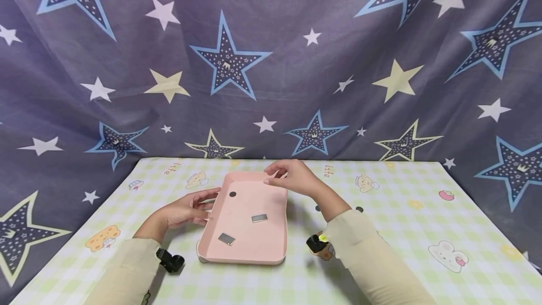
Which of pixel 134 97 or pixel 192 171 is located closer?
pixel 134 97

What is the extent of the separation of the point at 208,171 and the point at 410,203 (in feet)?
1.96

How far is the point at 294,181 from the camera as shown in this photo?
40.4 cm

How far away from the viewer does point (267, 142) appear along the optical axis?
639 mm

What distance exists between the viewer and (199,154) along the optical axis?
2.363 ft

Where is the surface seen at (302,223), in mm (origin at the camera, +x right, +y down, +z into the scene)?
(62, 194, 509)

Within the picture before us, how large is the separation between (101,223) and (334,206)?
571 millimetres

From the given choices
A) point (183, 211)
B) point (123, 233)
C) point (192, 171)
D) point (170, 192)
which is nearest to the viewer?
point (183, 211)

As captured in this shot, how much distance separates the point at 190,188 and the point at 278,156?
0.30 metres

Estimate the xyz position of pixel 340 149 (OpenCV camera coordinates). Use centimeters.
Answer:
(20.5, -1.1, 66.9)

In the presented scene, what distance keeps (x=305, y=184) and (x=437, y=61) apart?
42.5 cm

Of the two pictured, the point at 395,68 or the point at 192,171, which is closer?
the point at 395,68

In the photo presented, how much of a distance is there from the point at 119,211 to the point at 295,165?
0.50m

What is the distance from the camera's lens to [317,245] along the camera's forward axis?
0.36 meters

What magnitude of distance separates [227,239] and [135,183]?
375 mm

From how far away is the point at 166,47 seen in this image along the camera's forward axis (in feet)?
1.58

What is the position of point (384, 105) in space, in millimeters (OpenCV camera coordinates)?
(289, -141, 558)

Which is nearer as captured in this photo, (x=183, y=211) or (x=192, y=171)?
(x=183, y=211)

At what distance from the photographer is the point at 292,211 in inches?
21.23

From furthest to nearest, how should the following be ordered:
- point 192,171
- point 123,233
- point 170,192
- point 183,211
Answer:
point 192,171 → point 170,192 → point 123,233 → point 183,211

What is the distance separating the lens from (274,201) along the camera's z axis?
0.56 m

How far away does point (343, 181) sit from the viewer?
0.62 metres

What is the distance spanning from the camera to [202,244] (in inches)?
18.46
